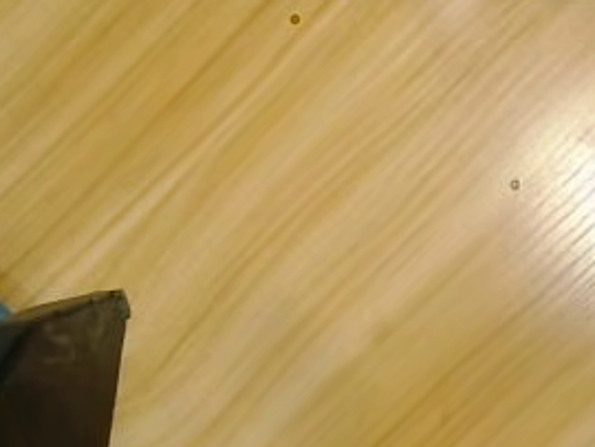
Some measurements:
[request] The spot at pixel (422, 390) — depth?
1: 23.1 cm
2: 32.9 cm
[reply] 1
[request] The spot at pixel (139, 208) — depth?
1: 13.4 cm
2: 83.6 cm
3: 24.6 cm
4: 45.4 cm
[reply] 3
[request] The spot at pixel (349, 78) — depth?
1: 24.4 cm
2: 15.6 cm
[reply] 1
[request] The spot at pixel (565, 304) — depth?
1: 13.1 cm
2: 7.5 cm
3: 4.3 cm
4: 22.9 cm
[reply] 4
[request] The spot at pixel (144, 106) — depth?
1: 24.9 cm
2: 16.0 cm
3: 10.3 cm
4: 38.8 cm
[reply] 1
